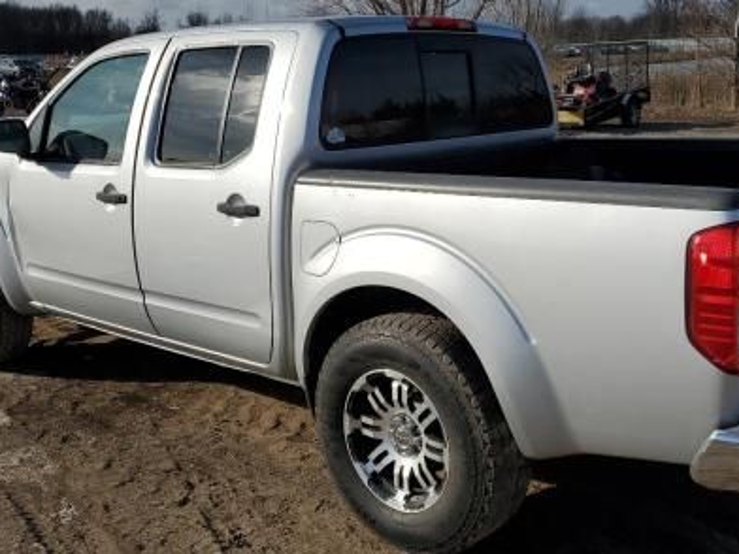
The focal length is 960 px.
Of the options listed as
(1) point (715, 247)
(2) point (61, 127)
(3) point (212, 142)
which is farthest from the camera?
(2) point (61, 127)

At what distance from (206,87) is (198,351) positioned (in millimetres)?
1179

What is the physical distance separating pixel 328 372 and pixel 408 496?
0.54 metres

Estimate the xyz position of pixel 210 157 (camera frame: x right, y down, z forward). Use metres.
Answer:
(-0.67, -0.51, 4.11)

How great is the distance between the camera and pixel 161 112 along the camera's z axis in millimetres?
4384

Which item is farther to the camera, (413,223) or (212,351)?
(212,351)

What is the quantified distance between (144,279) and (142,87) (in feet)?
2.92

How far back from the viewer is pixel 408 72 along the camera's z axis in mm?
4226

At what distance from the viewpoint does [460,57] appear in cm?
448

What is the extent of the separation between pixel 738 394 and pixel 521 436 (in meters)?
0.71

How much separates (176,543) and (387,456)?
2.84 ft

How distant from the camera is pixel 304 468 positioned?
4315mm

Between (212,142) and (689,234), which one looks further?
(212,142)

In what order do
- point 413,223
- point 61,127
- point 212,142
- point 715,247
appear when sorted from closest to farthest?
point 715,247
point 413,223
point 212,142
point 61,127

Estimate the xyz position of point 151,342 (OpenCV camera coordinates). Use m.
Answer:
(-1.05, 0.31, 4.71)

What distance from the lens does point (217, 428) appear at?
4795 mm

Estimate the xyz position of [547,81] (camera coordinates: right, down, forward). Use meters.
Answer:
(0.95, -1.04, 5.02)

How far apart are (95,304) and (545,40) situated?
89.8 ft

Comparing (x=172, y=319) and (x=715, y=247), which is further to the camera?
(x=172, y=319)

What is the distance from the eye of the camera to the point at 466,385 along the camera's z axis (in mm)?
3164

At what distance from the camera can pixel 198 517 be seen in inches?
153

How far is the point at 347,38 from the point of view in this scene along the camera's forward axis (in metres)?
3.96

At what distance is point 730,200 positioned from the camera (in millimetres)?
2568
